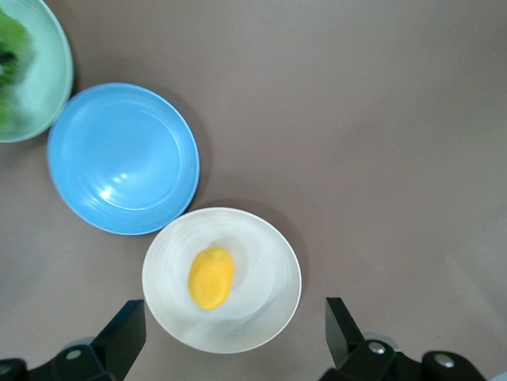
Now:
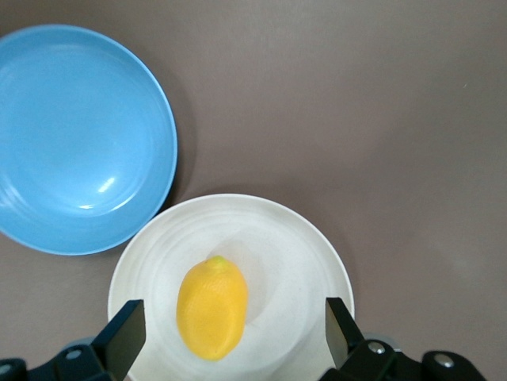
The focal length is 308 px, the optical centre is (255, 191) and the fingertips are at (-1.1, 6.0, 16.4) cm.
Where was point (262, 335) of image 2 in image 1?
[241, 298]
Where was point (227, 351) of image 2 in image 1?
[217, 305]
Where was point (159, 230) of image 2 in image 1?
[180, 224]
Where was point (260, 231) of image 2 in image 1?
[247, 232]
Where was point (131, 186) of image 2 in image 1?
[163, 192]
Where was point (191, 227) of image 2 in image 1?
[201, 223]
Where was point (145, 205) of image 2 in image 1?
[172, 207]
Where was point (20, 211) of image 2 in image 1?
[88, 201]
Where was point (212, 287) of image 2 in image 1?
[213, 266]
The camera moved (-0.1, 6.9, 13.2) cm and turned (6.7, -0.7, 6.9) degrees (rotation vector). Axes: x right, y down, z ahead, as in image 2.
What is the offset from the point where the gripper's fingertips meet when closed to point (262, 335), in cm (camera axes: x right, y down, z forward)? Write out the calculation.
Match in image 1: (241, 298)
Lens distortion: small
With the camera's turn undone = (241, 298) rotated by (-6.7, 0.7, -6.9) degrees = (260, 341)
Disparity in y = 341 - 335 = 6 px, too small to triangulate
Depth by eye: about 29.8 cm
Right of the camera = (x - centre x) * depth / focal length = (262 - 255) * 29.8 / 308 = 0.7 cm
Down from the camera = (y - centre y) * depth / focal length = (335 - 191) * 29.8 / 308 = 13.9 cm
From the fingertips = (right, down, depth) - fingertips = (0.7, 13.9, 29.8) - (-1.1, 6.0, 16.4) = (1.8, 7.9, 13.4) cm
Between the fingers? no
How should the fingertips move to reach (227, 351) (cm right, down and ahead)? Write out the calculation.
Match in image 1: (217, 305)
Lens distortion: small, but there's too little parallax to triangulate reliably
Depth by eye: about 23.8 cm
Right of the camera = (x - centre x) * depth / focal length = (227 - 255) * 23.8 / 308 = -2.2 cm
Down from the camera = (y - centre y) * depth / focal length = (351 - 191) * 23.8 / 308 = 12.4 cm
From the fingertips = (right, down, depth) - fingertips = (-2.2, 12.4, 23.8) - (-1.1, 6.0, 16.4) = (-1.1, 6.4, 7.4) cm
Between the fingers? no
